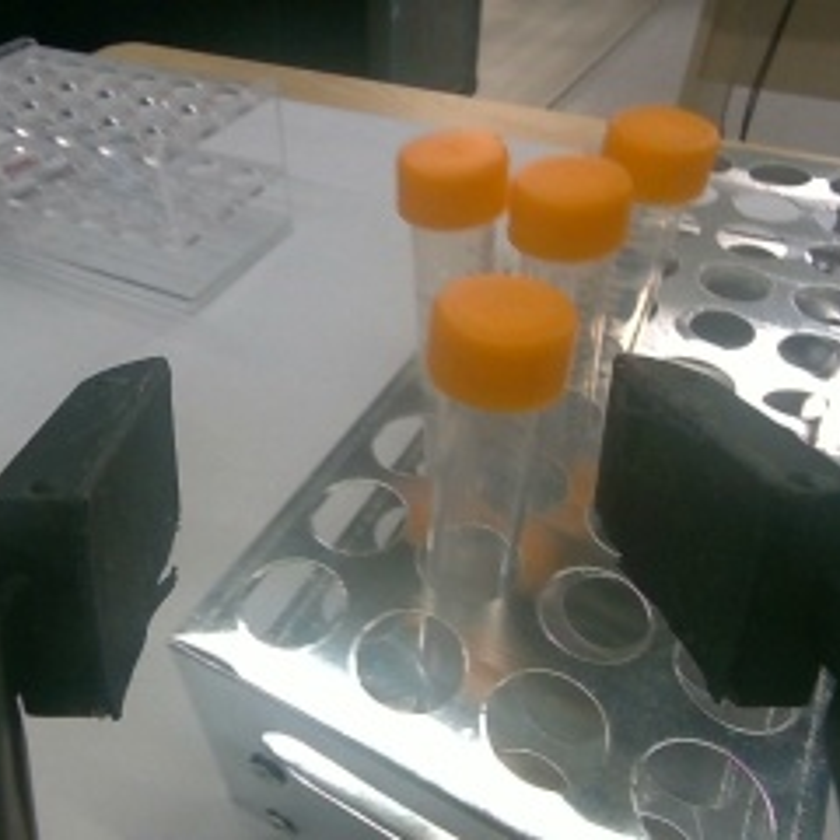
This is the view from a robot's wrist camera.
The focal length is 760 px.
- What would you say the width of the cap at pixel (568,187) is?
A) 52 millimetres
B) 20 millimetres
C) 83 millimetres
D) 32 millimetres
- B
- Could you tell me how far apart the orange-capped tube at pixel (502,327) and the cap at pixel (568,187) really are?
A) 156 millimetres
B) 100 millimetres
C) 42 millimetres
D) 65 millimetres
- C
